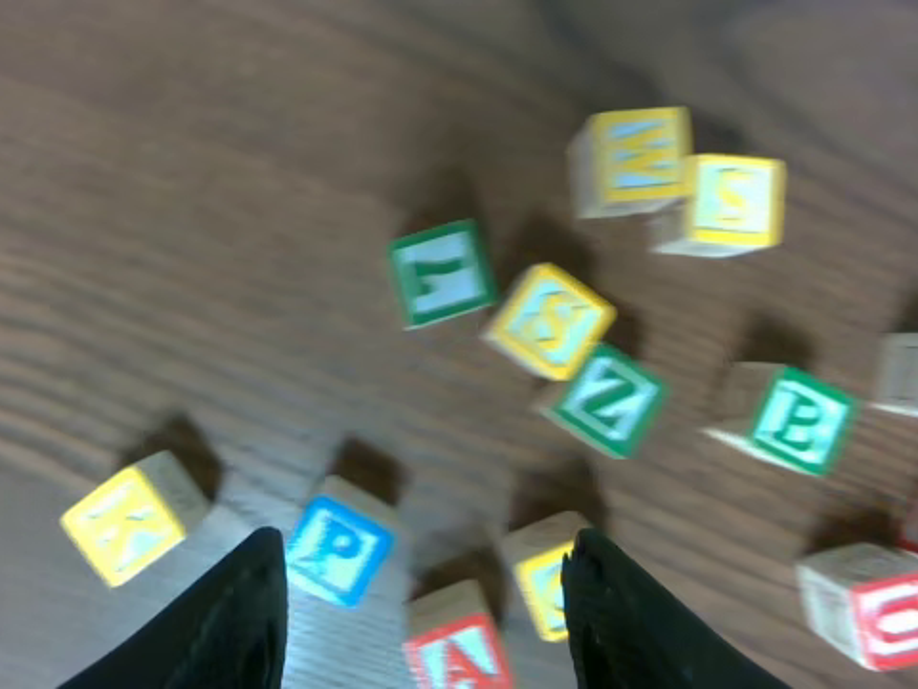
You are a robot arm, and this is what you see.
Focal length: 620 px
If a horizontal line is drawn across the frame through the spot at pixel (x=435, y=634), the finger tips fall above it.
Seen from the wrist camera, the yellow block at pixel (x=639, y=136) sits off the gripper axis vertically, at 1.7 inches up.
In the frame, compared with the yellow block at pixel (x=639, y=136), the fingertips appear lower.
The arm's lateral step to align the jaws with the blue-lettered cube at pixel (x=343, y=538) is 1.0 inches to the left.
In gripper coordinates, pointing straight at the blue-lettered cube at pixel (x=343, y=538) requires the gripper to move down.
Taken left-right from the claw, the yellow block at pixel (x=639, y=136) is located 2.9 inches to the right.
